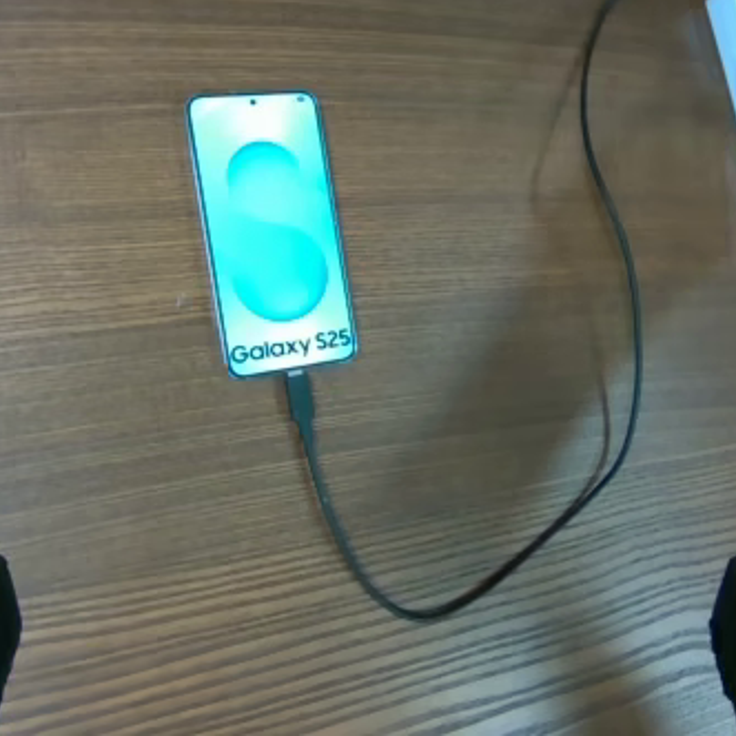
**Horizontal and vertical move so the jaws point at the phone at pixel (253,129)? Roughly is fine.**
Left by 61 mm, then up by 6 mm

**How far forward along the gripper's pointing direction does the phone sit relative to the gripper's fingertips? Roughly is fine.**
312 mm

